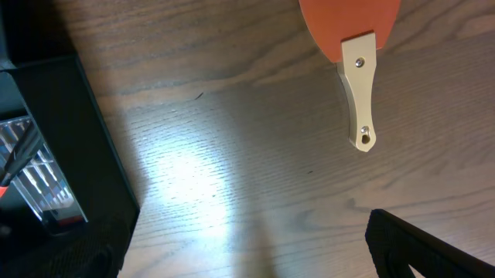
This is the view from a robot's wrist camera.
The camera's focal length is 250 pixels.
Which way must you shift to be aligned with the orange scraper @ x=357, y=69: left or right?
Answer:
Right, as far as I can tell.
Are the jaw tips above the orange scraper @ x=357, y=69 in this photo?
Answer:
No.
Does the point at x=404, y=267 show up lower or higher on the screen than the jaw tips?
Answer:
In the 2D image, the point at x=404, y=267 appears lower than the jaw tips.
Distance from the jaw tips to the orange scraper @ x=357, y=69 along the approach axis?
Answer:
Something like 180 millimeters.
